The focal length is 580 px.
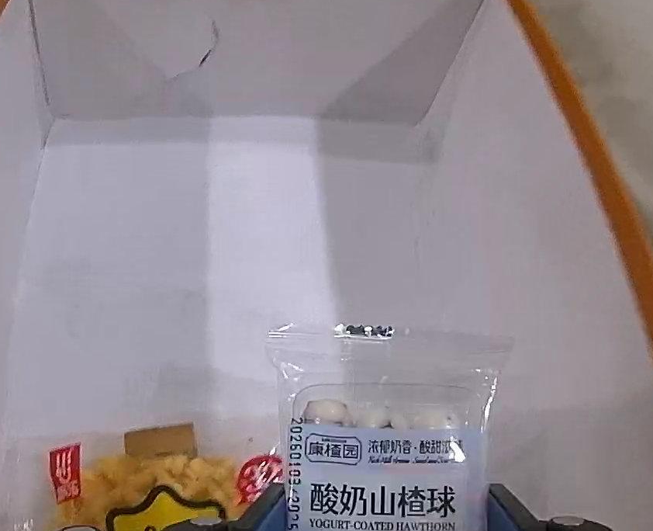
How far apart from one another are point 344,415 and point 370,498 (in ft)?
0.069

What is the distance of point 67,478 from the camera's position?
17.8 centimetres

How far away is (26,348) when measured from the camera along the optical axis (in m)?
0.221

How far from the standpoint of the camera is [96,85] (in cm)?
26.9

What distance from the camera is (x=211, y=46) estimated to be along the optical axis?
26.3 centimetres

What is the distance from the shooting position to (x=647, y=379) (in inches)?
6.02

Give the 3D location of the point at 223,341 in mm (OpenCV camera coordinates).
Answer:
(-44, 31, 241)

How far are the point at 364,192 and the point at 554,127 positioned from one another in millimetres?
115

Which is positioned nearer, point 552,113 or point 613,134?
point 552,113

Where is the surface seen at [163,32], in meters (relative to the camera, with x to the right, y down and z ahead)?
(-0.078, -0.112, 0.251)

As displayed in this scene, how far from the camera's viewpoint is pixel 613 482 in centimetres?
16.4

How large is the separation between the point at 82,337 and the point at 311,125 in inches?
6.47

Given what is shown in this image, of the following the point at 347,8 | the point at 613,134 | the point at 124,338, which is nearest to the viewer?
the point at 124,338

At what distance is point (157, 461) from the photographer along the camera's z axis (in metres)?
0.187

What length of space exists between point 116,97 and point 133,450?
0.595 feet

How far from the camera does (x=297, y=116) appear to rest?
0.314 meters

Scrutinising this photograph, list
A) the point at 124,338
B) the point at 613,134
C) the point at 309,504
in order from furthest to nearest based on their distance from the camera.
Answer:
the point at 613,134 → the point at 124,338 → the point at 309,504

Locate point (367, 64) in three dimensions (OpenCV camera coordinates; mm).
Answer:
(19, -105, 288)

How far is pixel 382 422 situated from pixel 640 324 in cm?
8.8

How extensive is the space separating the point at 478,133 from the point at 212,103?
0.137 metres

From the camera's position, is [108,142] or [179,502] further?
[108,142]

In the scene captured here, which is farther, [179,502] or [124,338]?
[124,338]

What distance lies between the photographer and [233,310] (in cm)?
25.0
